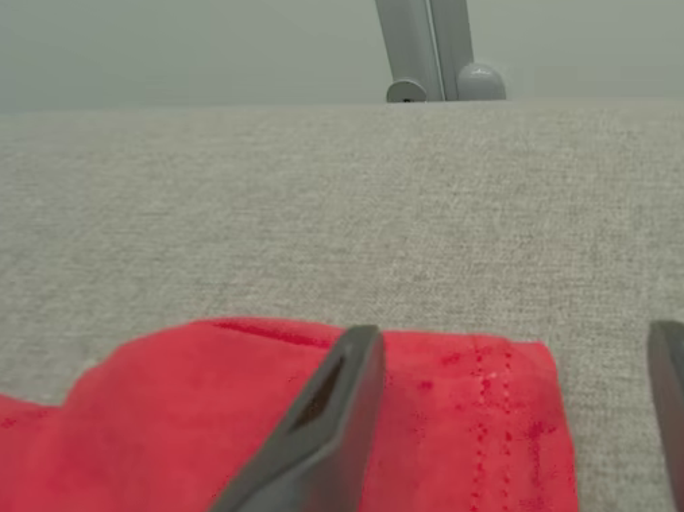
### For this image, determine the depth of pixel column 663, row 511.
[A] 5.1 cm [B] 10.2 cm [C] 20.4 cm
[B]

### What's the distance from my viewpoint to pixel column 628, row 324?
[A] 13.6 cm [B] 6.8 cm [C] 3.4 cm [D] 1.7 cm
[A]

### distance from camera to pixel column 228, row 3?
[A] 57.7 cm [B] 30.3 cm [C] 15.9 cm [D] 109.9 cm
[A]

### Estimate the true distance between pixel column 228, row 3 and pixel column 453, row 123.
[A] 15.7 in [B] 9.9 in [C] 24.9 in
[A]

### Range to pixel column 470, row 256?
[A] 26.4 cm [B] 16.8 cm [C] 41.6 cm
[B]

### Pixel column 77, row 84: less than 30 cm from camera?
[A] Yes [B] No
[B]

